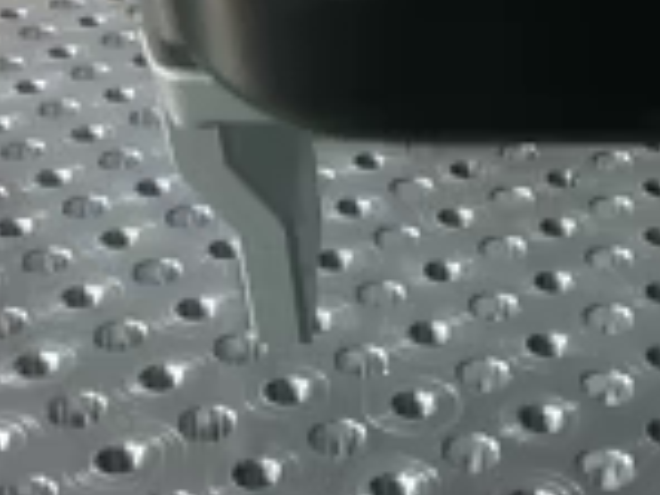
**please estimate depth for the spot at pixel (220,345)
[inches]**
8.8 in

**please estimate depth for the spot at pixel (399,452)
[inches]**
7.9 in

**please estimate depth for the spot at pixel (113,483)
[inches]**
7.7 in

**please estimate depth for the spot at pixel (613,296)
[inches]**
9.3 in

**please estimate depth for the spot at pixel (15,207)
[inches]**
10.3 in

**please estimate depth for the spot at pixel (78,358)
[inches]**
8.7 in

